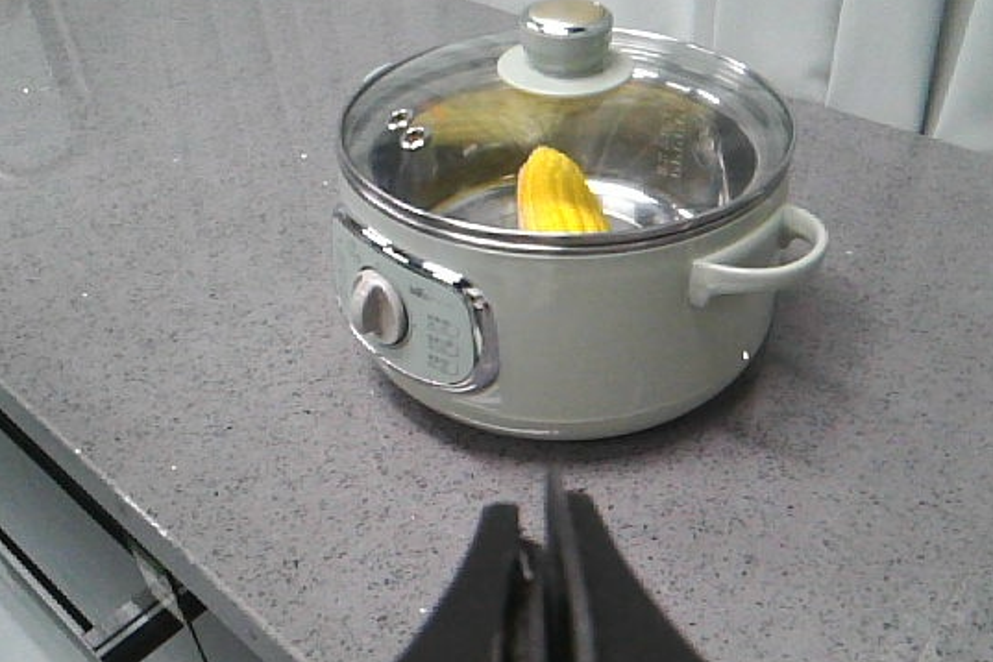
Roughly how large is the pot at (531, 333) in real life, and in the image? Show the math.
True size ≈ 24.4 cm
Edges: (347, 319), (792, 131)
Apparent size = √((792 - 347)² + (319 - 131)²) = 483 px
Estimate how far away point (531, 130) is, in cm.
55.9
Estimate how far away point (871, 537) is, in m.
0.43
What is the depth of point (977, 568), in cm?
42.0
